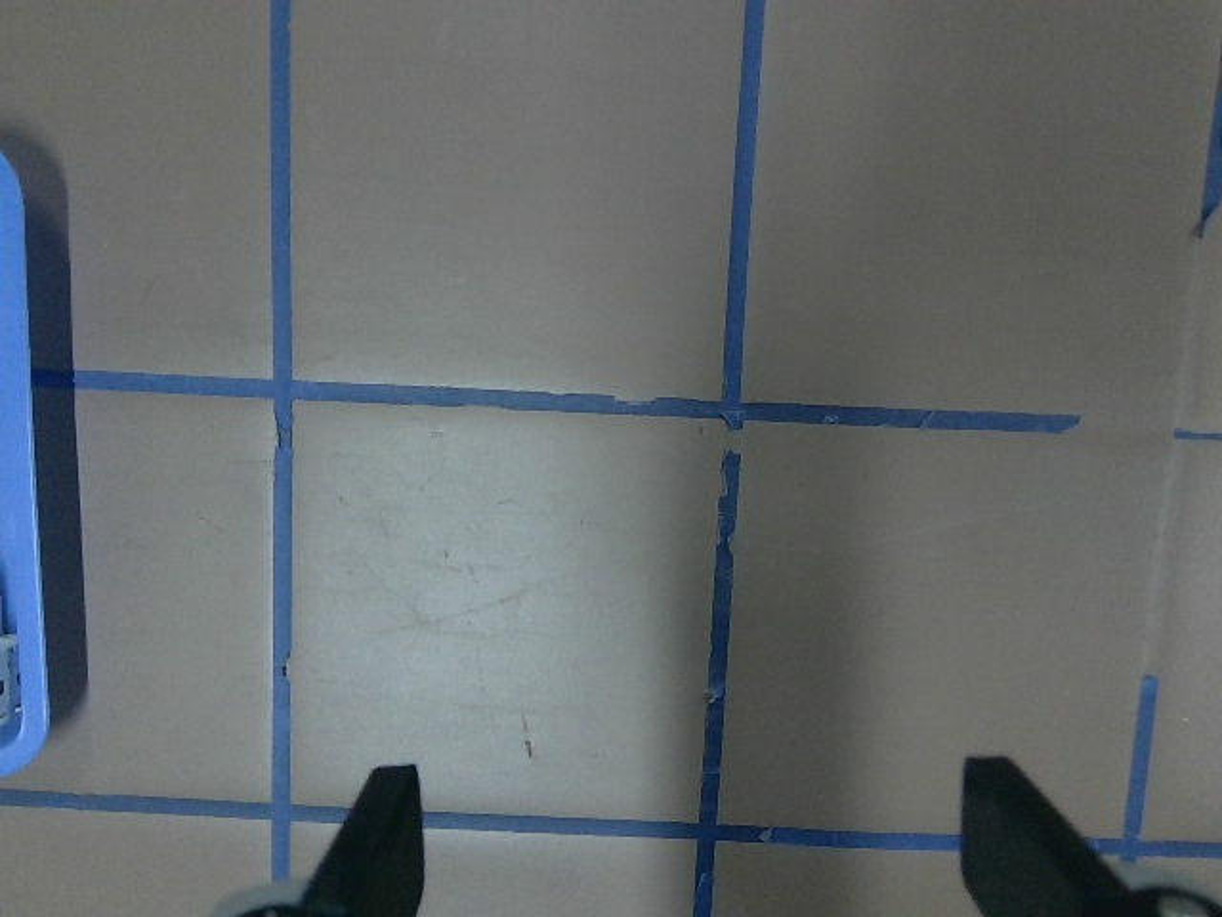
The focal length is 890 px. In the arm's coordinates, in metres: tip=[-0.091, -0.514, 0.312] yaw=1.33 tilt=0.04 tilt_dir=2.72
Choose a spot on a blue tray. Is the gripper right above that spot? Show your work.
Blue tray: pixel (23, 648)
Going straight down, the gripper lands at: (640, 522)
Gap right in the picture ≈ -0.325 m
Gap up in the picture ≈ -0.055 m
Picture right, in the arm's axes = (cos(yaw), sin(yaw)) = (cos(1.33), sin(1.33)) = (0.238, 0.971)
Picture up, in the arm's axes = (-sin(yaw), cos(yaw)) = (-0.971, 0.238)
Move = gap right × picture right + gap up × picture up = -0.325 × (0.238, 0.971) + (-0.055) × (-0.971, 0.238) = (-0.024, -0.329) m
Target = tip + move = (-0.091, -0.514) + (-0.024, -0.329) = (-0.115, -0.843) m
Distance to move = √((-0.024)² + (-0.329)²) = 0.330 m
Lined up (within 0.02 m)? 0.330 ≥ 0.02, so no
